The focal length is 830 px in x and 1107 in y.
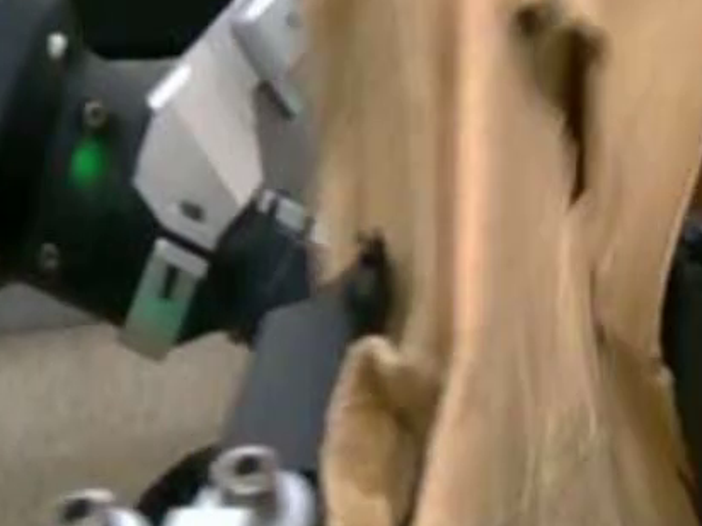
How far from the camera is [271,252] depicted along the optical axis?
21.1cm

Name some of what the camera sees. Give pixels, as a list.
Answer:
- paper bag (523, 211)

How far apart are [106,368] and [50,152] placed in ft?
1.90

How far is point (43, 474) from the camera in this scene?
2.261ft

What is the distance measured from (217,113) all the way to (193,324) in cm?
4.1

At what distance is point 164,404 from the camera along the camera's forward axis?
74.4cm

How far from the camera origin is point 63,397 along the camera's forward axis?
0.74 metres

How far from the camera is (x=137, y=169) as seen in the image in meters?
0.21

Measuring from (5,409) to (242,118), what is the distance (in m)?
0.58

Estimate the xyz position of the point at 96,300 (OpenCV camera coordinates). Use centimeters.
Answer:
(-6.3, 0.7, 22.0)

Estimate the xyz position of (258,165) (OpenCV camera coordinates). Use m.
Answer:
(-0.023, -0.019, 0.224)

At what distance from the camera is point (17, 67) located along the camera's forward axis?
0.656 feet

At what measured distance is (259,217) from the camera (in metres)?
0.21

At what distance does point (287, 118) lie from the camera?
0.778ft
